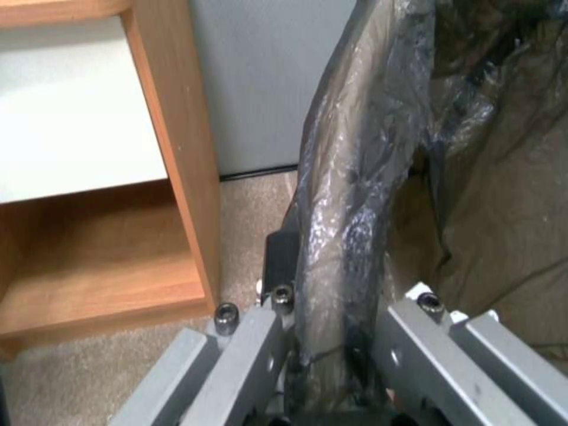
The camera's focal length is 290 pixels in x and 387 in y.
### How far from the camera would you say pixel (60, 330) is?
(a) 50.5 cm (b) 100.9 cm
(a) 50.5 cm

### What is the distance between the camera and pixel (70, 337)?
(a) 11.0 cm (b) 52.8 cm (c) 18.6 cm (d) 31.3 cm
(b) 52.8 cm

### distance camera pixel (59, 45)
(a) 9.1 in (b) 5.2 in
(a) 9.1 in

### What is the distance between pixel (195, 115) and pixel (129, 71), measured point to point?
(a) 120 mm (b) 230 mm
(b) 230 mm

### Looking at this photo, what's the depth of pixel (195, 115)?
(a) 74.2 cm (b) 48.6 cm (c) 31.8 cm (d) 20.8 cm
(b) 48.6 cm

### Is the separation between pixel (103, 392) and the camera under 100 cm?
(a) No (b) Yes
(b) Yes

